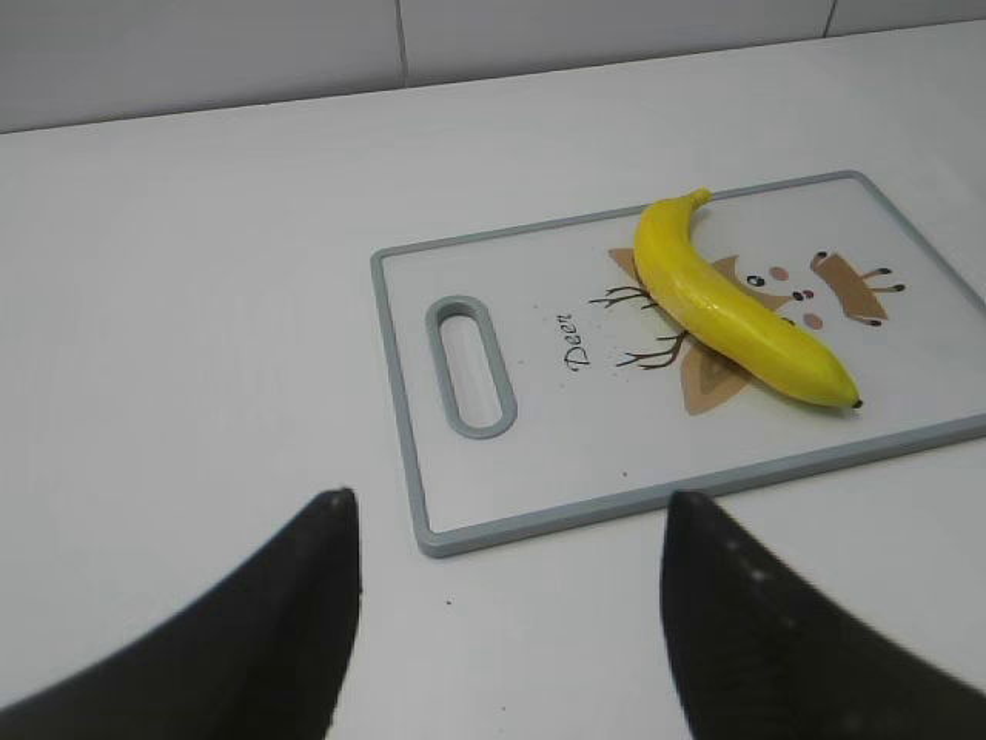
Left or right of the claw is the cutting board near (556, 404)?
My answer: right.
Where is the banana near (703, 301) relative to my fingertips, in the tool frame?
The fingertips will meet the banana near (703, 301) after a gripper-frame move of 11.4 centimetres to the right, 5.6 centimetres down and 31.9 centimetres forward.
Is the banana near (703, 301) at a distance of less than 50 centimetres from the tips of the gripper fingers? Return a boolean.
true
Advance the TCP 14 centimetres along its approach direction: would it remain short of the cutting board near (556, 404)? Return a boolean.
true
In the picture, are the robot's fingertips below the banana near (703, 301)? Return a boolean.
True.
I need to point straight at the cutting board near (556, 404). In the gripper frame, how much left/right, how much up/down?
Go 3.0 centimetres to the right and 11.0 centimetres down.
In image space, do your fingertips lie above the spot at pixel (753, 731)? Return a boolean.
True.
